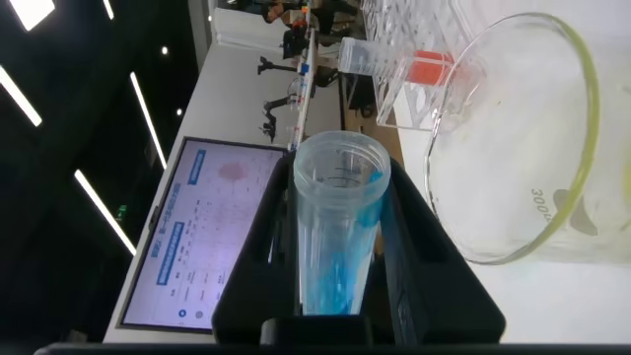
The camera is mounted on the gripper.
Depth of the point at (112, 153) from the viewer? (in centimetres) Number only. 436.0
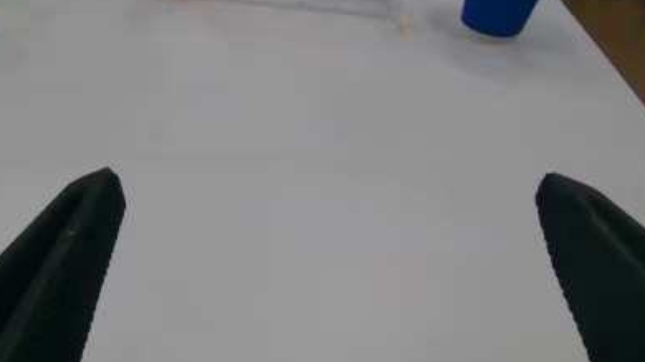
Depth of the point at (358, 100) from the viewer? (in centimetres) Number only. 41.7
